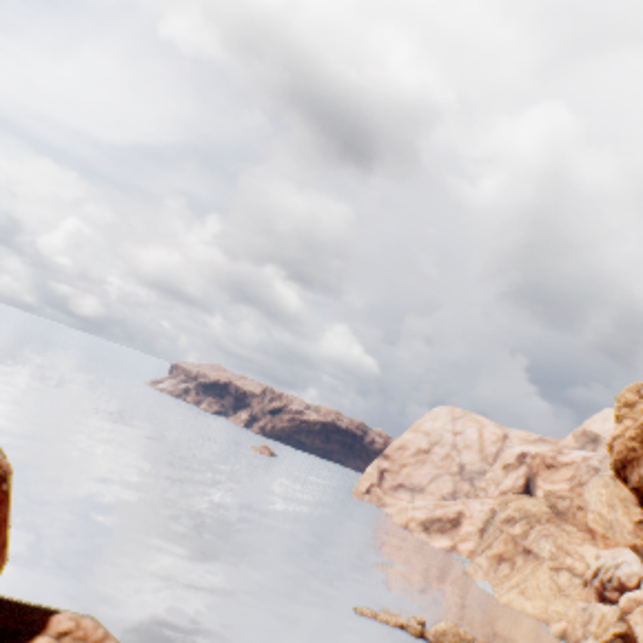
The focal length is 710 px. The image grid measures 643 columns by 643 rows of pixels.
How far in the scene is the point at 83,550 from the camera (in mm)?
63401

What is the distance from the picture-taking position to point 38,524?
65883 mm

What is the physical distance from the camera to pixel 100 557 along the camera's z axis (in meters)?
63.4

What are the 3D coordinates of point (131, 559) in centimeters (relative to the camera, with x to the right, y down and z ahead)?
(-1801, 2224, 6598)

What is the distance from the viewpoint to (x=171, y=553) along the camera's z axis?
238 ft

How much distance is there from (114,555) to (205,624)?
42.4 feet

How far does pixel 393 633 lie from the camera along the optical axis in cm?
7380

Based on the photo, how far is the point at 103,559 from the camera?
207ft

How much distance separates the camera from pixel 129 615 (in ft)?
176

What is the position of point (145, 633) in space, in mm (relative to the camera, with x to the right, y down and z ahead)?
(-13056, 22636, 51555)

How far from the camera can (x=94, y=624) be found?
11.6 metres

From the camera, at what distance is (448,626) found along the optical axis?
75897mm

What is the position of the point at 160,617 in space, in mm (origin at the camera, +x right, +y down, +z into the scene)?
(-12780, 23043, 55276)
